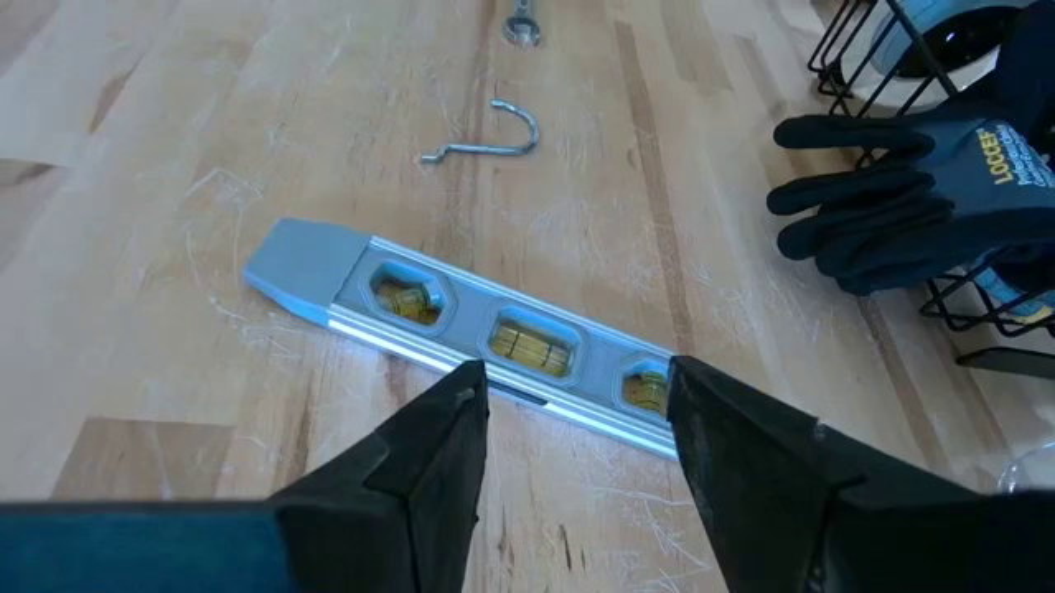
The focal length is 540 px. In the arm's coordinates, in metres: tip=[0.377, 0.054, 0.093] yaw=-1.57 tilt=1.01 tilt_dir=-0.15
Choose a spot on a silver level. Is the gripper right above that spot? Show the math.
Silver level: pixel (350, 280)
Going straight down, the gripper lands at: (491, 507)
Error right in the image ~ -0.062 m
Error up in the image ~ 0.076 m
Image right, in the arm's axes = (cos(yaw), sin(yaw)) = (cos(-1.57), sin(-1.57)) = (0.001, -1.000)
Image up, in the arm's axes = (-sin(yaw), cos(yaw)) = (1.000, 0.001)
Move = error right * image right + error up * image up = -0.062 * (0.001, -1.000) + 0.076 * (1.000, 0.001) = (0.076, 0.062) m
New position = tip + move = (0.377, 0.054) + (0.076, 0.062) = (0.453, 0.116) m
Distance to move = sqrt(0.076**2 + 0.062**2) = 0.098 m
Lined up (within 0.02 m)? 0.098 >= 0.02, so no
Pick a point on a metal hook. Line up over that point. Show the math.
Metal hook: pixel (473, 149)
Going straight down, the gripper lands at: (491, 507)
Error right in the image ~ -0.018 m
Error up in the image ~ 0.177 m
Image right, in the arm's axes = (cos(yaw), sin(yaw)) = (cos(-1.57), sin(-1.57)) = (0.001, -1.000)
Image up, in the arm's axes = (-sin(yaw), cos(yaw)) = (1.000, 0.001)
Move = error right * image right + error up * image up = -0.018 * (0.001, -1.000) + 0.177 * (1.000, 0.001) = (0.177, 0.018) m
New position = tip + move = (0.377, 0.054) + (0.177, 0.018) = (0.554, 0.072) m
Distance to move = sqrt(0.177**2 + 0.018**2) = 0.178 m
Lined up before the move (within 0.02 m)? 0.178 >= 0.02, so no
